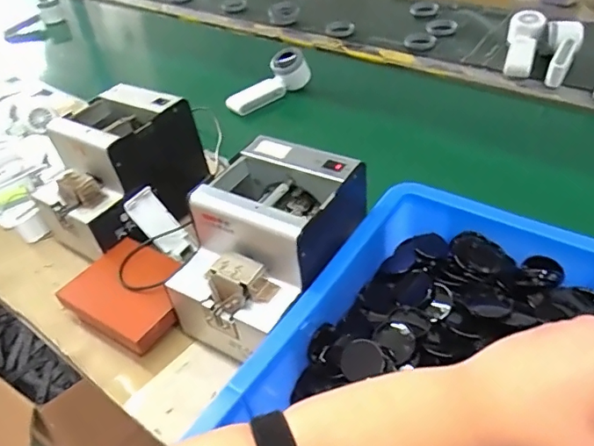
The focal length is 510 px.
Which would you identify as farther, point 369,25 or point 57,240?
point 369,25

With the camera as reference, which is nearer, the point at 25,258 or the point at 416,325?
the point at 416,325

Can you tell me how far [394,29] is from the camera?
1.43 m

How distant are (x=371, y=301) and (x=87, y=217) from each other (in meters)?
0.33

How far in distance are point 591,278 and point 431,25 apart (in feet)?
2.58

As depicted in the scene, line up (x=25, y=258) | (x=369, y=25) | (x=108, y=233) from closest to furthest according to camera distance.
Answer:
1. (x=108, y=233)
2. (x=25, y=258)
3. (x=369, y=25)

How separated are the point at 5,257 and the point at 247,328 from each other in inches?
15.32

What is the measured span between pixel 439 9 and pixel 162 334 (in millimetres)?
985

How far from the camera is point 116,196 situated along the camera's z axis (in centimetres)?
59.9

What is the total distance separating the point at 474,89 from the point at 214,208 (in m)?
0.62

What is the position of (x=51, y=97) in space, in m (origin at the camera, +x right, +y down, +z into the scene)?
(-0.479, -0.246, 0.989)

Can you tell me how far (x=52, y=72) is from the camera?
58.57 inches

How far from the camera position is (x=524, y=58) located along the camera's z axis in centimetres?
90.3

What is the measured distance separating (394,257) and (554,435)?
0.30 metres

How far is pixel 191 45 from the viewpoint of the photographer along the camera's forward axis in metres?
1.24

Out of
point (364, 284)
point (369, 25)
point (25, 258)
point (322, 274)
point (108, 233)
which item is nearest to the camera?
point (322, 274)

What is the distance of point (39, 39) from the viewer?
1.37 m

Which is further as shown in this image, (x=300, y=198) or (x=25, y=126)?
(x=25, y=126)

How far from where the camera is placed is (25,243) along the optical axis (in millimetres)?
677

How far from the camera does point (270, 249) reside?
457 mm

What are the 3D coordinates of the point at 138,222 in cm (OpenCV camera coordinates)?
(-18.9, -0.1, 60.5)

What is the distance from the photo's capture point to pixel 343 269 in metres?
0.48

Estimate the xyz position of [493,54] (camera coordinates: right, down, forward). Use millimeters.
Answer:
(367, -314, 947)
